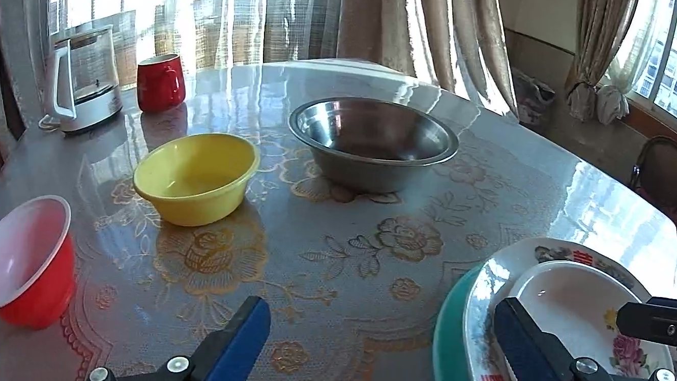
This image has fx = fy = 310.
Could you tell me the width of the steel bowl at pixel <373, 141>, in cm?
Around 14.6 centimetres, I'd say.
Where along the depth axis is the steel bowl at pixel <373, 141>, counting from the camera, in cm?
Around 35.5 centimetres.
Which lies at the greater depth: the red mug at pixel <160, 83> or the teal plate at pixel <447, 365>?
Probably the red mug.
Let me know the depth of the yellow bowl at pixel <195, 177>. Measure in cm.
It's about 26.9 centimetres away.
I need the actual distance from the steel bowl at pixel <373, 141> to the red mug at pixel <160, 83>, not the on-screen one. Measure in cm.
approx 35.6 centimetres
